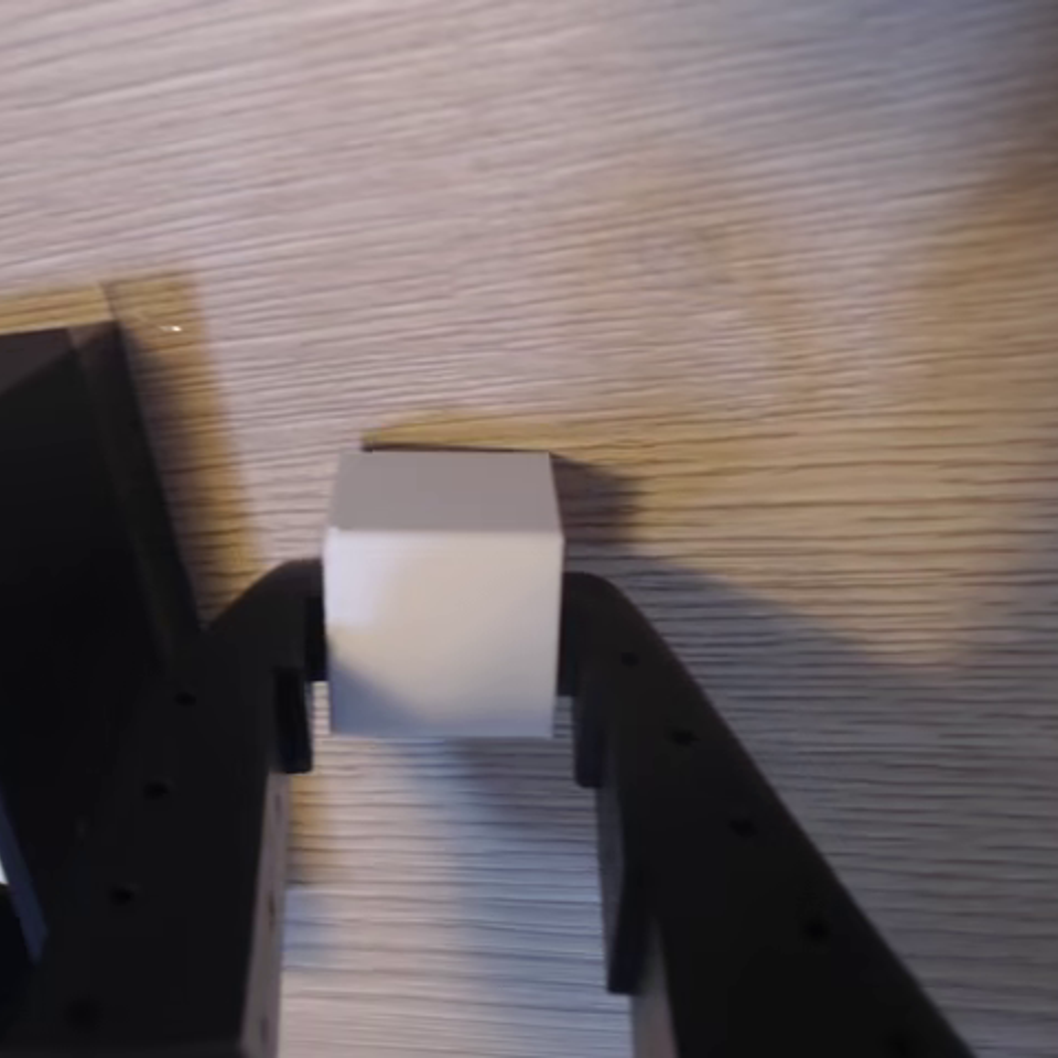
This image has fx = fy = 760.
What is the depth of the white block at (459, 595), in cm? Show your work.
Real size: about 3.6 cm
Edge pixels: (322, 595), (560, 595)
Apparent size = 560 - 322 = 238 px
Distance from the camera = focal length * real size / apparent size = 760 * 3.6 / 238 = 11.5 cm
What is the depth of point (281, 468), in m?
0.149
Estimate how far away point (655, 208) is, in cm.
12.6
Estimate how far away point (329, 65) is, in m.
0.130
